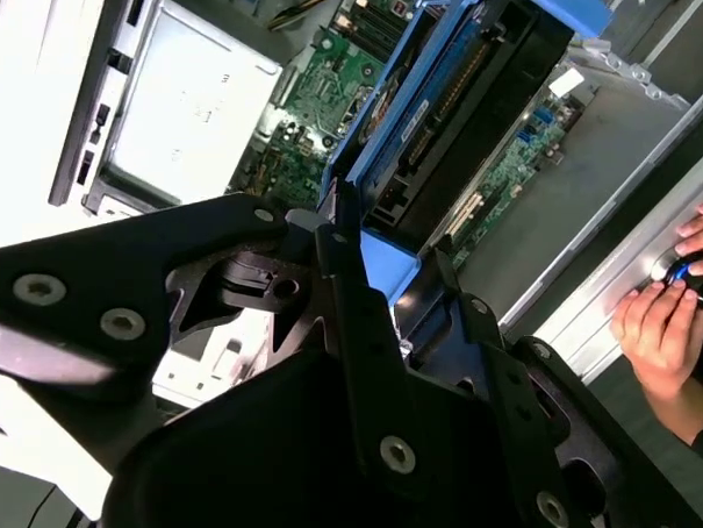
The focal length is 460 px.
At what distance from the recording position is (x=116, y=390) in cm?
6.4

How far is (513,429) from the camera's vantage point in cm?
8.0

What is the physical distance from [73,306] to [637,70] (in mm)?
330

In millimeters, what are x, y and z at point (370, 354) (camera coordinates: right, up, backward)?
(3, -16, -81)

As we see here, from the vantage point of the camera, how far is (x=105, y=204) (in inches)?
12.22

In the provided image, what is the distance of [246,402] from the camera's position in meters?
0.070

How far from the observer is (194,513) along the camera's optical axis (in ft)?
0.176

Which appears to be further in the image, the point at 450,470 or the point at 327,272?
the point at 327,272

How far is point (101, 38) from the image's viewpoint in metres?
0.262

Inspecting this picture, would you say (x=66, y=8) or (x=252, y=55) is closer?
(x=252, y=55)

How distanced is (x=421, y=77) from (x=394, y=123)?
15 millimetres

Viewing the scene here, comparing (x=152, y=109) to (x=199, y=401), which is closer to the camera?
(x=152, y=109)

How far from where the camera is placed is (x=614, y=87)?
0.387m

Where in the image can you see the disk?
(449, 109)

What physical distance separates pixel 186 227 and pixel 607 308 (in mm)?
583

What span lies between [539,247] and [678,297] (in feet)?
0.794

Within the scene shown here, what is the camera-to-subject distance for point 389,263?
14.0 cm

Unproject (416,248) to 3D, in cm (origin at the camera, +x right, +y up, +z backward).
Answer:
(2.0, 0.5, -14.4)
